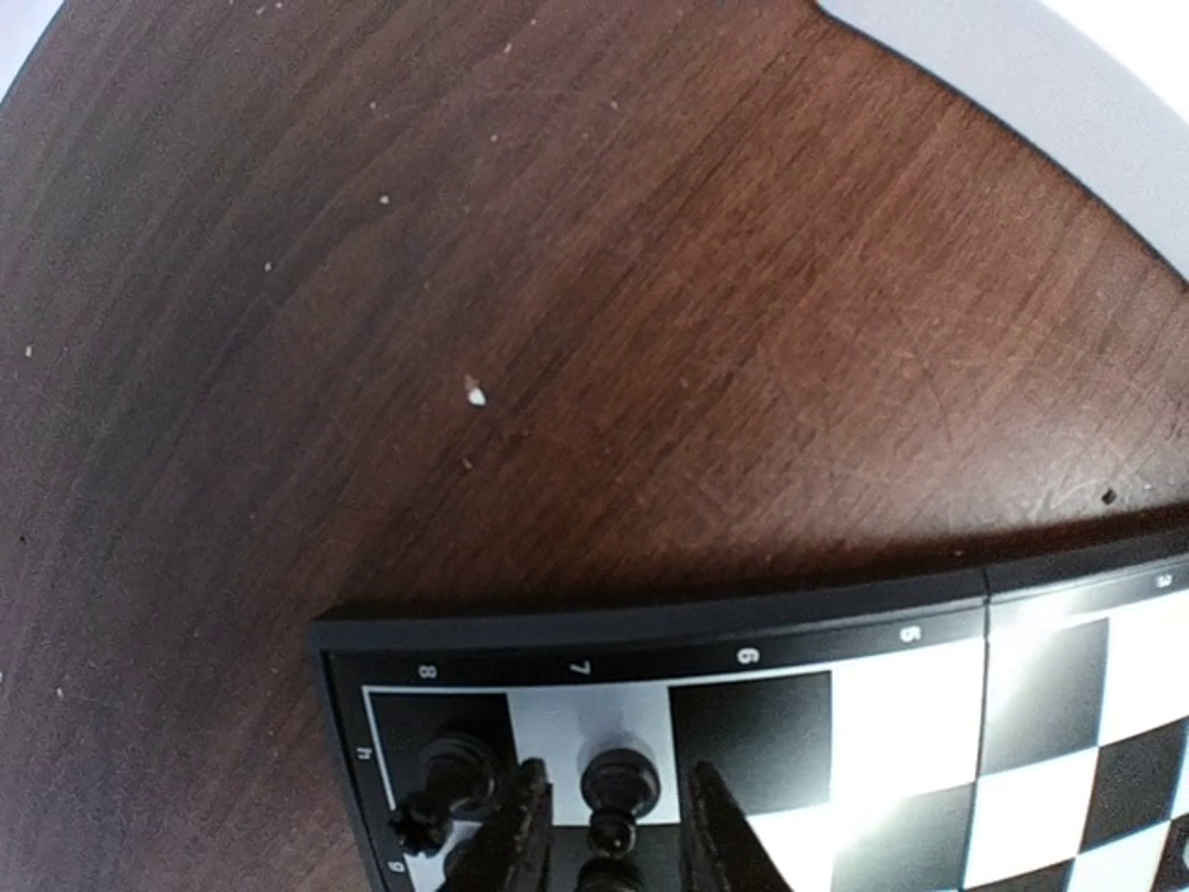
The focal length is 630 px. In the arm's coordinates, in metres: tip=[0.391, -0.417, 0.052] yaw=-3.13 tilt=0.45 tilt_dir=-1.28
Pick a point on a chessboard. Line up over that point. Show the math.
Chessboard: pixel (985, 738)
Going straight down, the gripper lands at: (631, 737)
Error right in the picture ≈ 0.074 m
Error up in the picture ≈ -0.003 m
Picture right, in the arm's axes = (cos(yaw), sin(yaw)) = (cos(-3.13), sin(-3.13)) = (-1.000, -0.012)
Picture up, in the arm's axes = (-sin(yaw), cos(yaw)) = (0.012, -1.000)
Move = error right · picture right + error up · picture up = 0.074 · (-1.000, -0.012) + (-0.003) · (0.012, -1.000) = (-0.074, 0.002) m
Goal = tip + move = (0.391, -0.417) + (-0.074, 0.002) = (0.317, -0.415) m
Distance to move = √((-0.074)² + 0.002²) = 0.074 m
Already lined up (within 0.02 m)? 0.074 ≥ 0.02, so no
